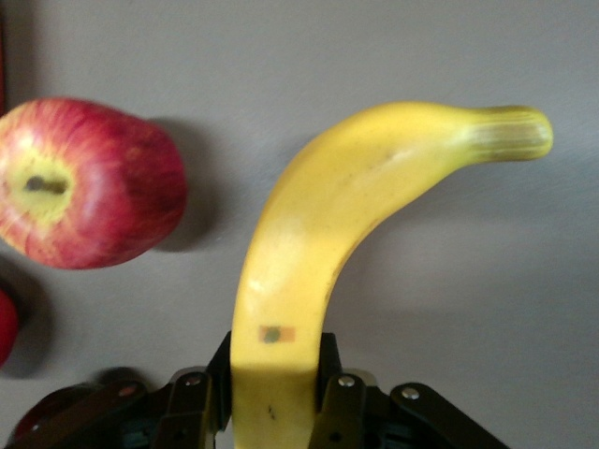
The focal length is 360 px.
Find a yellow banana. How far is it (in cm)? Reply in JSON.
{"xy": [345, 215], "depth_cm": 11.4}
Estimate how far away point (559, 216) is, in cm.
16.1
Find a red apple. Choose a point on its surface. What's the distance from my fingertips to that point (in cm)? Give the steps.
Where the fingertips would meet: at (279, 365), depth ≈ 16.4 cm
Red apple: at (85, 182), depth ≈ 12.4 cm
Ahead = object depth - fingertip depth = 12.4 - 16.4 = -4.0 cm
Right of the fingertips ≈ -6.5 cm
Down from the fingertips ≈ -7.8 cm
Distance = √(ahead² + right² + down²) = √((-4.0)² + (-6.5)² + (-7.8)²) = 10.9 cm
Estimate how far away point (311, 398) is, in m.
0.12
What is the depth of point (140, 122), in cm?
14.4
